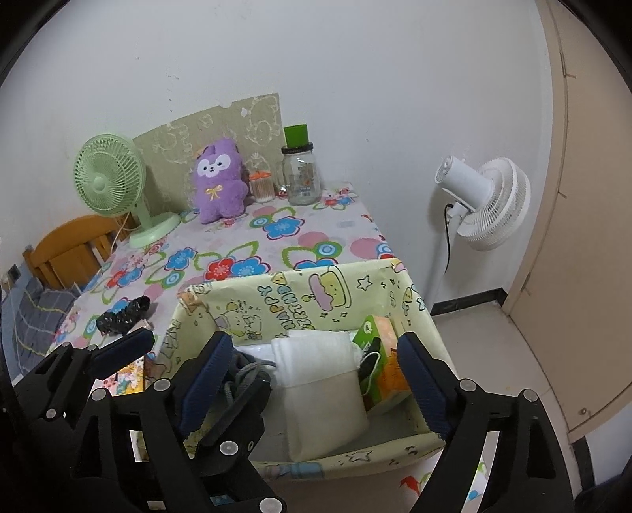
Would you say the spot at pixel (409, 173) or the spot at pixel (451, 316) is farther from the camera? The spot at pixel (451, 316).
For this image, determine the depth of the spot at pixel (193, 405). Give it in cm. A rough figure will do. 7 centimeters.
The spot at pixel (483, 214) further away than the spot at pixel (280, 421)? Yep.
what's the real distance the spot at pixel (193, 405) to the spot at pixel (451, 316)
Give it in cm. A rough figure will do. 129 centimeters.
